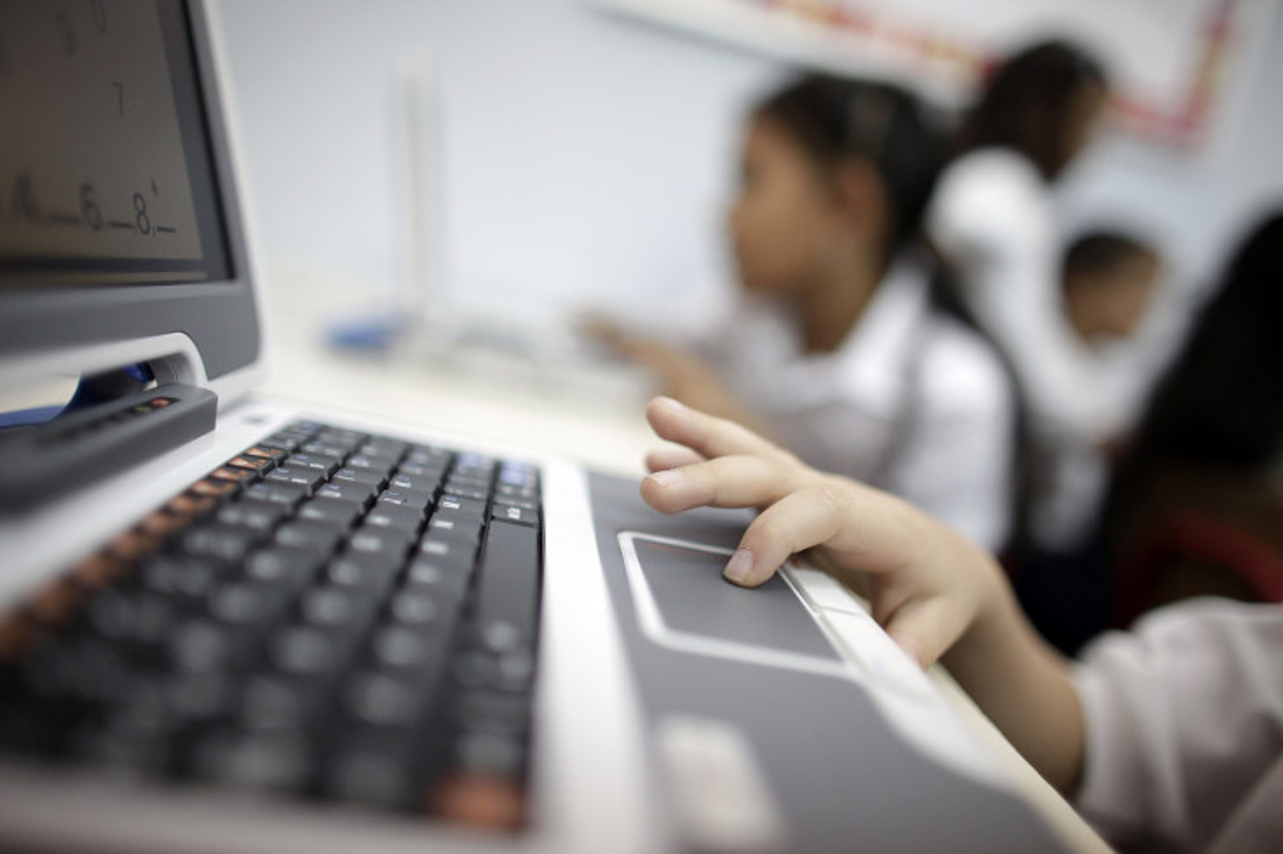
Q1. Along the viewing direction, how far away is the girl with dark hair near (1029, 255)?
A1. 118.6 cm.

Q2. Along the viewing direction, how far away is the keyboard key near (509, 581)?
A2. 24.8 cm.

Q3. Along the viewing direction, how far away is the spot at (358, 56)?
A3. 105.7 cm.

Q4. Along the viewing direction, how far away is the spot at (1158, 255)?
A4. 156.7 cm.

Q5. Along the viewing direction, how far away is the spot at (9, 269)?
A5. 22.8 cm.

